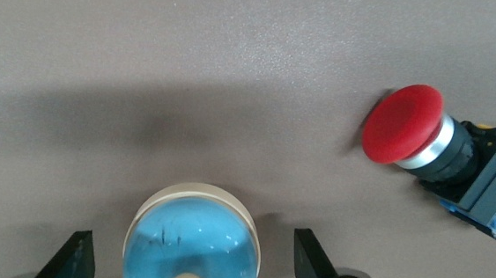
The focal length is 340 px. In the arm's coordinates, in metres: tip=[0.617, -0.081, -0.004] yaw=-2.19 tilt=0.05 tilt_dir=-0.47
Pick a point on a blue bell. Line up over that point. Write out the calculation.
Blue bell: at (190, 259)
Spot straight below the gripper: (193, 236)
Gap right in the picture ≈ 0.001 m
Gap up in the picture ≈ 0.004 m
Picture right, in the arm's axes = (cos(yaw), sin(yaw)) = (cos(-2.19), sin(-2.19)) = (-0.580, -0.814)
Picture up, in the arm's axes = (-sin(yaw), cos(yaw)) = (0.814, -0.580)
Move = gap right · picture right + gap up · picture up = 0.001 · (-0.580, -0.814) + 0.004 · (0.814, -0.580) = (0.003, -0.003) m
Target = tip + move = (0.617, -0.081) + (0.003, -0.003) = (0.620, -0.084) m
Distance to move = √(0.003² + (-0.003)²) = 0.004 m
Lined up before moving (within 0.02 m)? 0.004 < 0.02, so yes
